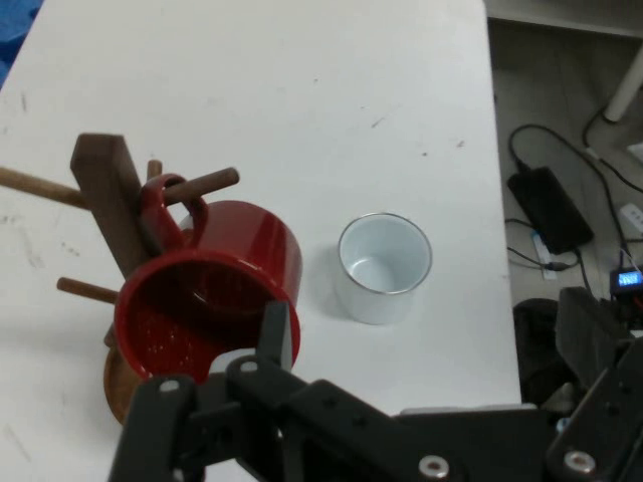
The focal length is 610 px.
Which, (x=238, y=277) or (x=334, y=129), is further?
(x=334, y=129)

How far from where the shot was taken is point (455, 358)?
57.5 centimetres

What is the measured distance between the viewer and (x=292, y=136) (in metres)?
0.711

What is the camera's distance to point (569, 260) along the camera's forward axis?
1.278 metres

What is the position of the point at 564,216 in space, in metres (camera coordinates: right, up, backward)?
(0.513, 0.051, -1.299)

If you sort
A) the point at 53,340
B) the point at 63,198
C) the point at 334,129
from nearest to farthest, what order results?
1. the point at 63,198
2. the point at 53,340
3. the point at 334,129

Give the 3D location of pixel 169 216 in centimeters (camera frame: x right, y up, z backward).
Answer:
(-8.0, 1.2, -31.8)

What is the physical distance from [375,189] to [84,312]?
0.326 m

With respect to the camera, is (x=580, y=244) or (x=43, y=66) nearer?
(x=43, y=66)

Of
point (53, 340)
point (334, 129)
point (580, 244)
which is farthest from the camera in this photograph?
point (580, 244)

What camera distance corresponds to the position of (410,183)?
0.687m

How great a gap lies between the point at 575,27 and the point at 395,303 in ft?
3.604

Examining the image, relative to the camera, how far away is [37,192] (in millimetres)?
319

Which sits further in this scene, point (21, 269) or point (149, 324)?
point (21, 269)

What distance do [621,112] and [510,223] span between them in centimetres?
41.5

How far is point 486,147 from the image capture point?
71.9 centimetres

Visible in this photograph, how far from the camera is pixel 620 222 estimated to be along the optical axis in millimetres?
1329

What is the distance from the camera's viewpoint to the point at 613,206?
4.435 ft

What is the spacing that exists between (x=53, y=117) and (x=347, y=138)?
33.7 cm

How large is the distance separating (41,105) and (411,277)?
47.1 centimetres

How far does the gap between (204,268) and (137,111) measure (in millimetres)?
383

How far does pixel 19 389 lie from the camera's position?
1.766 feet

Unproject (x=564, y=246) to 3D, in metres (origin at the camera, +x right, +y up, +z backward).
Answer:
(0.501, -0.013, -1.268)
